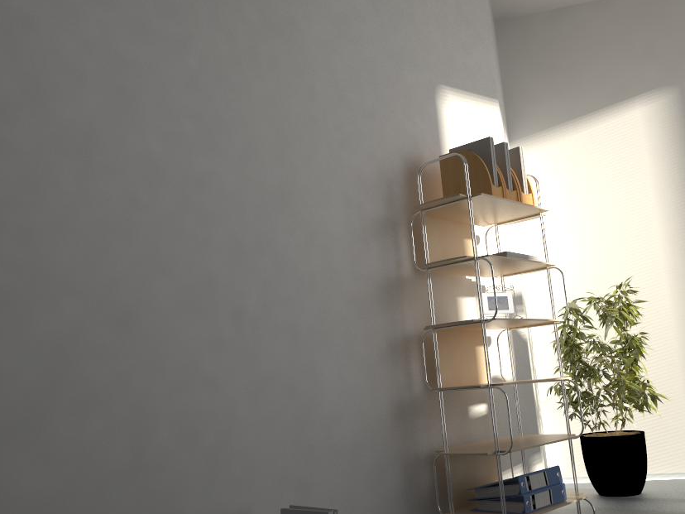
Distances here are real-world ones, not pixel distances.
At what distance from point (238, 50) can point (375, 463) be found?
1.62 meters

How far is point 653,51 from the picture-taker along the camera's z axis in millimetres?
4581

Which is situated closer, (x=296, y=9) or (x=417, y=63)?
(x=296, y=9)

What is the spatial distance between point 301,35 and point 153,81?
78cm

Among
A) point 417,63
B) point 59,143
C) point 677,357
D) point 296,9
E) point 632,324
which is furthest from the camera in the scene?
point 677,357

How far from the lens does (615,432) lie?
3859 mm

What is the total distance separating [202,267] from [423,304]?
3.80 ft

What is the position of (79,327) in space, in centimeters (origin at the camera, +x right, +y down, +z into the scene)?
(-73, 19, 203)

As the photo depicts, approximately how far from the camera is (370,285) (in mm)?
2957

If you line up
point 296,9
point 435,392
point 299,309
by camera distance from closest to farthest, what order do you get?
point 299,309 → point 296,9 → point 435,392

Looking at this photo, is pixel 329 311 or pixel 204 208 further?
pixel 329 311

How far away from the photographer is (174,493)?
7.06ft

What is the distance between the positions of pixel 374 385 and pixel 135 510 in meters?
1.10

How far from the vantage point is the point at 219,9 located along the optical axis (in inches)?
103

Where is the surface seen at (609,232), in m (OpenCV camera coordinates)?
(1.64, -0.15, 4.50)

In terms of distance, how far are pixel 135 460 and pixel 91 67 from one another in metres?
1.16

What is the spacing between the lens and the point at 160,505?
2.11m

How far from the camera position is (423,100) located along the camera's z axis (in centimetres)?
348

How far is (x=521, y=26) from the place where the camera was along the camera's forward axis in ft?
15.9

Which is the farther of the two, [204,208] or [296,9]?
[296,9]

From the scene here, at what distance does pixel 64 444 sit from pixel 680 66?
417 centimetres

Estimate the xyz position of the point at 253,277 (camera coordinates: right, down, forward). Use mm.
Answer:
(-305, 71, 2520)

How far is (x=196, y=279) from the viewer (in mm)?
2346
